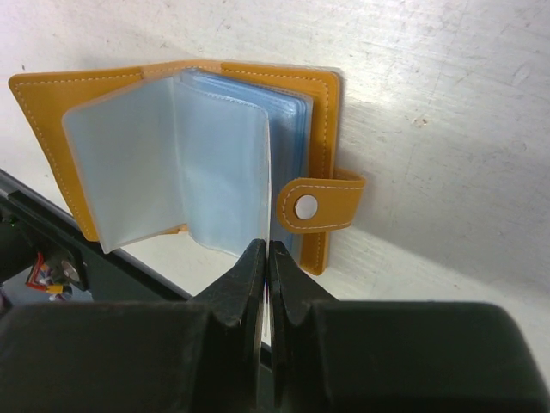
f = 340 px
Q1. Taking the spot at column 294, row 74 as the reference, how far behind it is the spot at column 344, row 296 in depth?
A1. 0.048m

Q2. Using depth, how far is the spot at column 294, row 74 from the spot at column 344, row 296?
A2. 0.119m

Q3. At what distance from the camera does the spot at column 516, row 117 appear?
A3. 0.108m

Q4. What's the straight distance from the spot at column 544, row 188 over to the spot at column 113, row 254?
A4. 0.344m

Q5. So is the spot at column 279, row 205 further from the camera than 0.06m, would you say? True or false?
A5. True

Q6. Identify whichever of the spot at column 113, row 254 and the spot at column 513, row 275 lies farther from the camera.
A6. The spot at column 113, row 254

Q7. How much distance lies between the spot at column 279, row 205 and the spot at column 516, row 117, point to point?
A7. 0.086m

